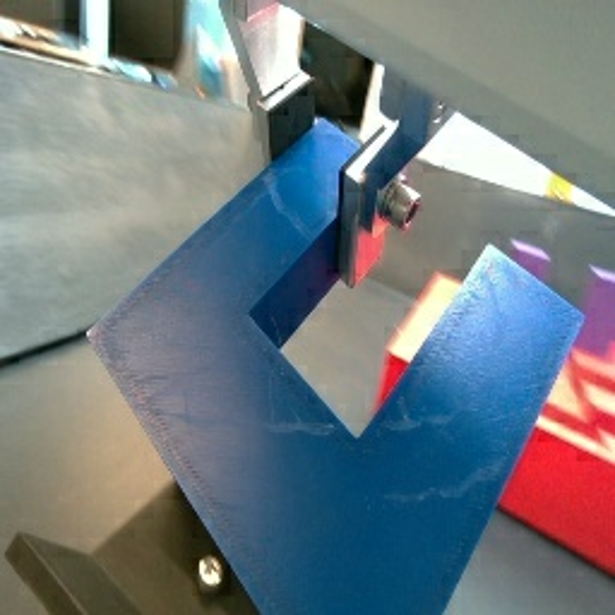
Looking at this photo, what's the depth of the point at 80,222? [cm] ~32.4 cm.
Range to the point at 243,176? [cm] ~54.6 cm.
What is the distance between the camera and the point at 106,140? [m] ~0.377 m.
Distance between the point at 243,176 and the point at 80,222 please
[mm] ~262 mm.
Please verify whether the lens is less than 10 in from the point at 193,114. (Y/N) N.
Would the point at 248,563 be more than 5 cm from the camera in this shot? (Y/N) Y.
